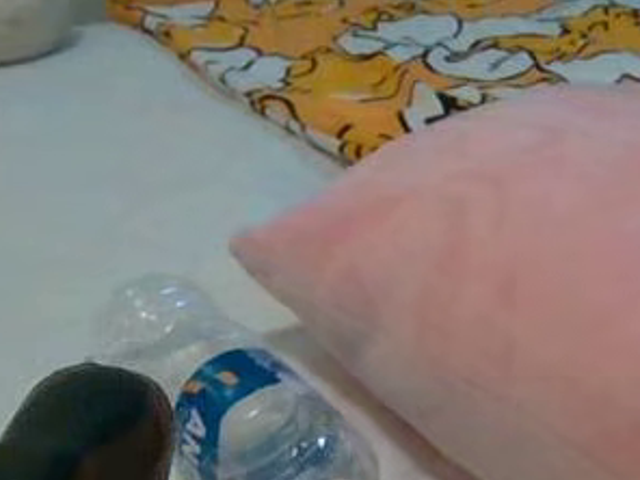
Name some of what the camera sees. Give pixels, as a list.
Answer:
- small clear water bottle (254, 435)

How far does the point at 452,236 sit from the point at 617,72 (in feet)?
1.826

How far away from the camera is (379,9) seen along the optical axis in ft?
3.517

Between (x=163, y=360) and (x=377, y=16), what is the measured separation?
0.722 m

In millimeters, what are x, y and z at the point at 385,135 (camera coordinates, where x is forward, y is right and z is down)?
(697, 52, -80)

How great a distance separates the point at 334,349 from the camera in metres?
0.390

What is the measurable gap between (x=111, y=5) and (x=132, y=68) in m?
0.252

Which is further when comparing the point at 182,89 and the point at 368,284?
the point at 182,89

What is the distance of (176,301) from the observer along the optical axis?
0.448 meters

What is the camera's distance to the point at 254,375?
34.7cm

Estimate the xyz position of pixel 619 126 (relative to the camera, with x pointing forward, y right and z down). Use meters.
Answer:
(0.335, 0.115, -0.043)

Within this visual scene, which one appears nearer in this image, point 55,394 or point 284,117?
point 55,394

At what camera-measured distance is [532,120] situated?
0.367 meters

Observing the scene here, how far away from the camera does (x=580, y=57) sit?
0.861 meters

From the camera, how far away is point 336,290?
14.82 inches

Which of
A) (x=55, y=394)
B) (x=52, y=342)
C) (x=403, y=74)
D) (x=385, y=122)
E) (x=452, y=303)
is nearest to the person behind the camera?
(x=55, y=394)

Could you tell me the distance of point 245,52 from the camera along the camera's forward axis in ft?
3.104

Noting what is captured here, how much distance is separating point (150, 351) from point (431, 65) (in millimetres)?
533
